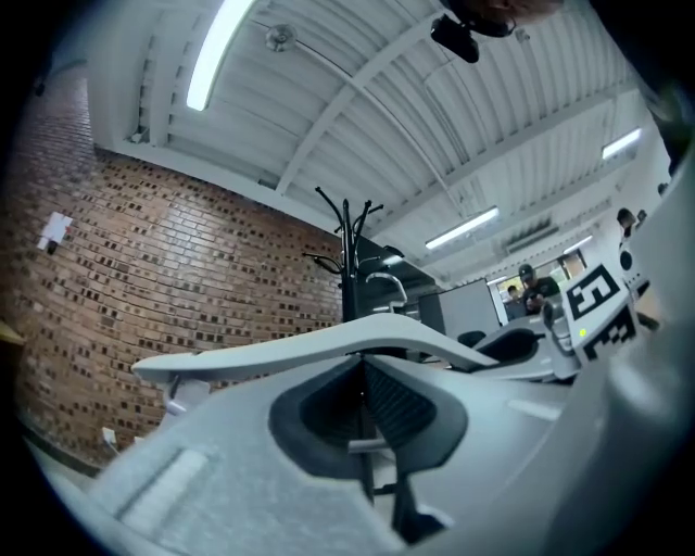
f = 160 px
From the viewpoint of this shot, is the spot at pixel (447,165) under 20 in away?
No.
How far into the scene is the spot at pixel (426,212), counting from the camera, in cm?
About 202.0 cm.
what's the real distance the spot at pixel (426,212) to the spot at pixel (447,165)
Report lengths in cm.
Somewhere around 71.0 cm.
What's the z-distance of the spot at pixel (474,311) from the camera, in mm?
That's 1510 mm.
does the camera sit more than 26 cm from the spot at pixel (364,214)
Yes.
